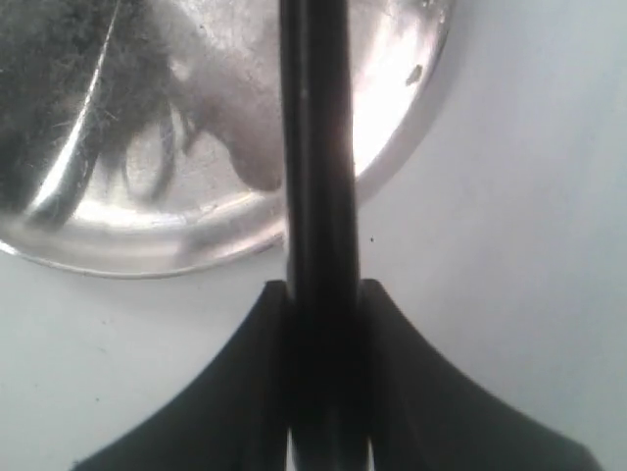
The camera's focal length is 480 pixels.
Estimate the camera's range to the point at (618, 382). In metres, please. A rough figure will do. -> 0.20m
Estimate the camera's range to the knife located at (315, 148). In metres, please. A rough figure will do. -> 0.10m
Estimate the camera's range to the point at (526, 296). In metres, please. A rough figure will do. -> 0.20m
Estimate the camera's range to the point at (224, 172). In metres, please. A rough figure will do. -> 0.21m
